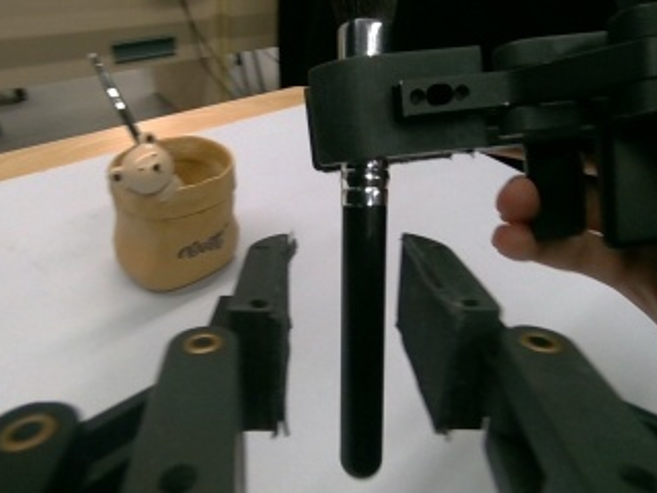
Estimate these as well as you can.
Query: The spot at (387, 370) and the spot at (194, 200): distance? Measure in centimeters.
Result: Best guess: 15.2 centimeters.
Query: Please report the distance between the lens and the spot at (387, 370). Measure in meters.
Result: It's 0.265 meters away.
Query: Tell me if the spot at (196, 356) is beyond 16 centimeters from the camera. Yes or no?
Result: no
